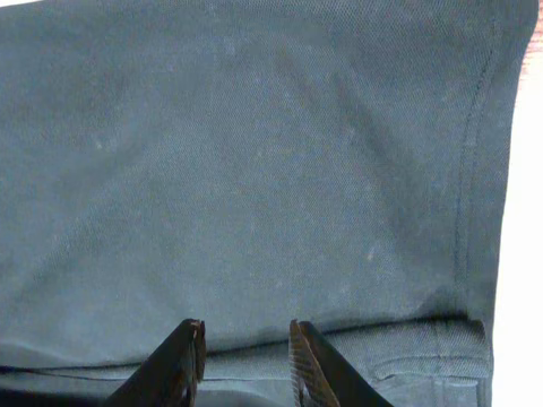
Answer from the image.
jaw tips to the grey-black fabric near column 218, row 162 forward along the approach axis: 0.11 m
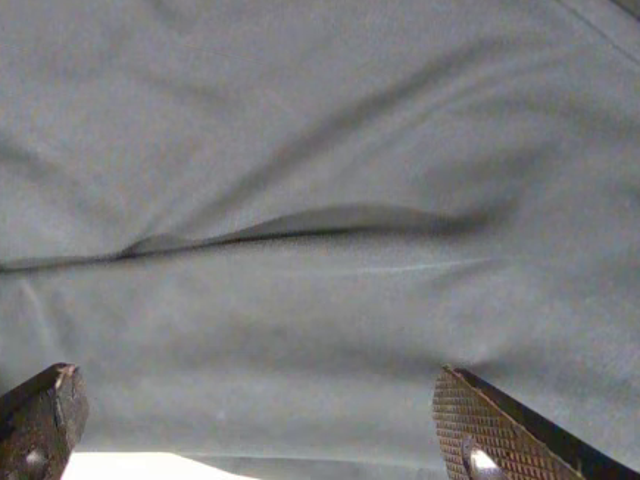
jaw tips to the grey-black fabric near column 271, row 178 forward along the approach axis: 0.16 m
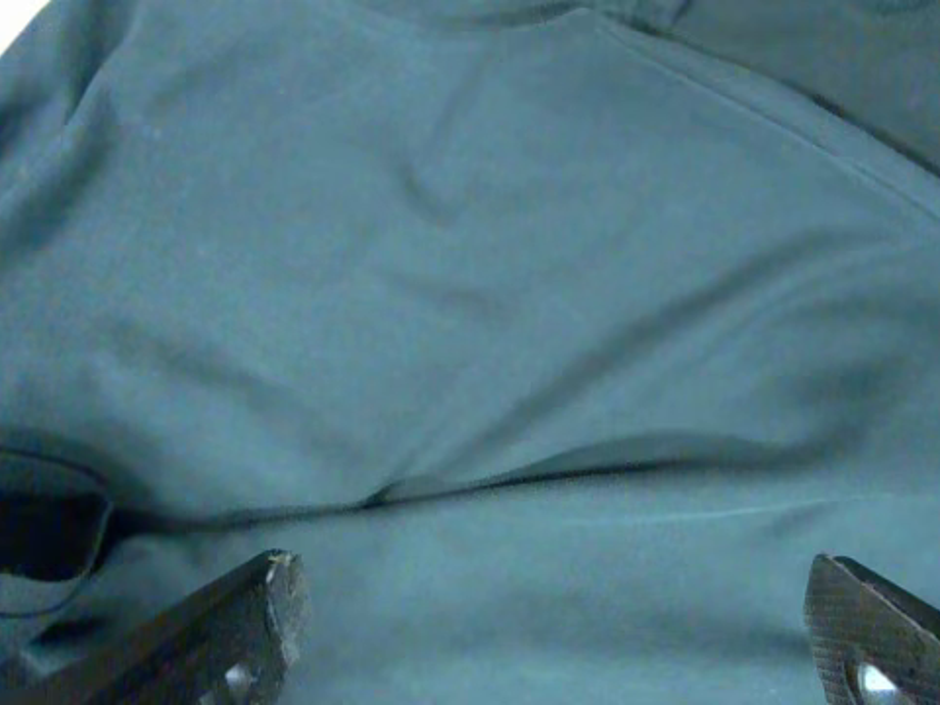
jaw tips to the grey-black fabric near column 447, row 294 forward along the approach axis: 0.18 m
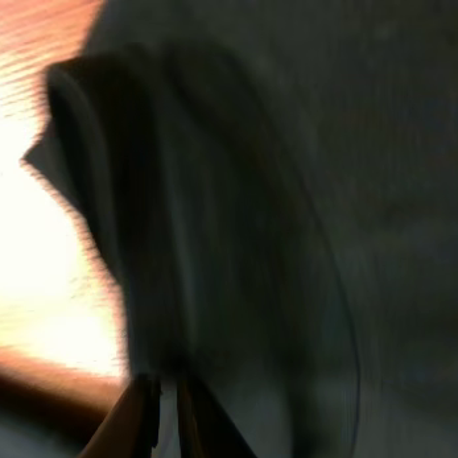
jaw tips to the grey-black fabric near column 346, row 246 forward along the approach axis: 0.04 m
